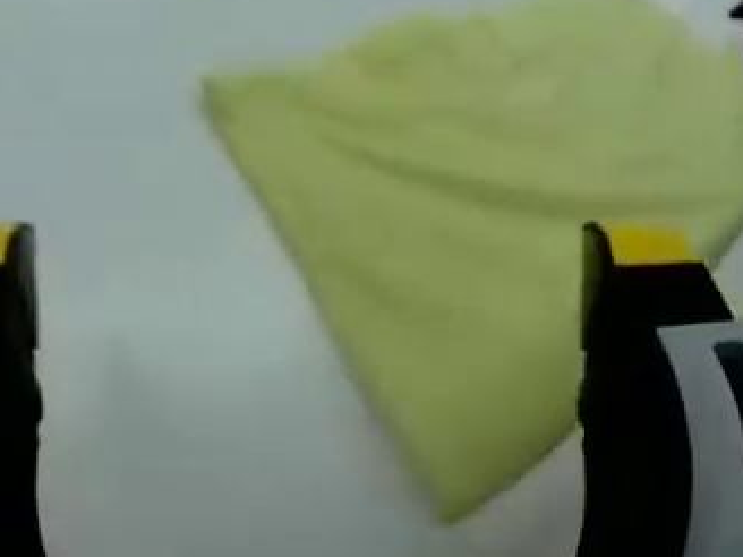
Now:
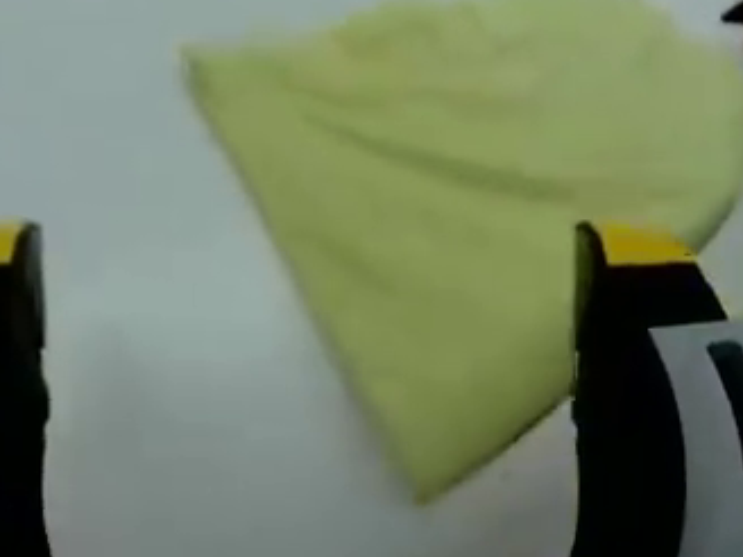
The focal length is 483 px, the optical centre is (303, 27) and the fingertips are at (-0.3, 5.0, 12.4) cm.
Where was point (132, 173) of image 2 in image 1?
[145, 195]
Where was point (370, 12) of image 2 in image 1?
[385, 27]
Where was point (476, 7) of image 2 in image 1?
[492, 21]
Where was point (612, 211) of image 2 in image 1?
[622, 216]
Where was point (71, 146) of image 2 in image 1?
[81, 166]
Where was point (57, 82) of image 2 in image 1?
[68, 104]
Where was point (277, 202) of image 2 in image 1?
[294, 224]
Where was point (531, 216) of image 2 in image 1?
[546, 233]
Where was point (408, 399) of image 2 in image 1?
[425, 413]
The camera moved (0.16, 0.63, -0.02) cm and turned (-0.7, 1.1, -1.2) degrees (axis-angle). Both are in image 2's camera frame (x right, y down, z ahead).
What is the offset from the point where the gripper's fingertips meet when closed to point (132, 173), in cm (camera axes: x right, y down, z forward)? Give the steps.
Match in image 1: (145, 195)
Lens distortion: too large to triangulate
Estimated depth ≈ 18.2 cm
Right of the camera ≈ -7.0 cm
Down from the camera ≈ 6.0 cm
Offset = (right, down, depth) - fingertips = (-7.0, 6.0, 18.2) - (-0.3, 5.0, 12.4) = (-6.7, 1.0, 5.8) cm
Between the fingers? no
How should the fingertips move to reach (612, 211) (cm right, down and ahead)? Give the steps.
Match in image 1: (622, 216)
Lens distortion: too large to triangulate
Estimated depth ≈ 17.4 cm
Right of the camera ≈ 14.0 cm
Down from the camera ≈ 8.4 cm
Offset = (right, down, depth) - fingertips = (14.0, 8.4, 17.4) - (-0.3, 5.0, 12.4) = (14.3, 3.4, 5.0) cm
Between the fingers? no
